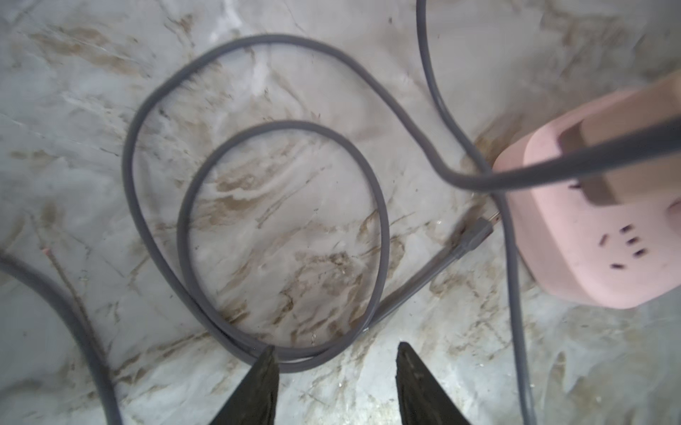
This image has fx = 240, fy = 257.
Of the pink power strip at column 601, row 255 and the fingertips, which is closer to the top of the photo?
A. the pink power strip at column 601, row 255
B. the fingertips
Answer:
A. the pink power strip at column 601, row 255
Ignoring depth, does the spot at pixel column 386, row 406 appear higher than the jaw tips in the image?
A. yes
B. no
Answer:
B. no
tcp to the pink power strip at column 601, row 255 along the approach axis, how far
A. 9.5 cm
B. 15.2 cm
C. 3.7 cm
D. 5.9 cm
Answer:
C. 3.7 cm
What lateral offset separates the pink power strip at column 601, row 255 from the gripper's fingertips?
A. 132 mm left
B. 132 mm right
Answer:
B. 132 mm right
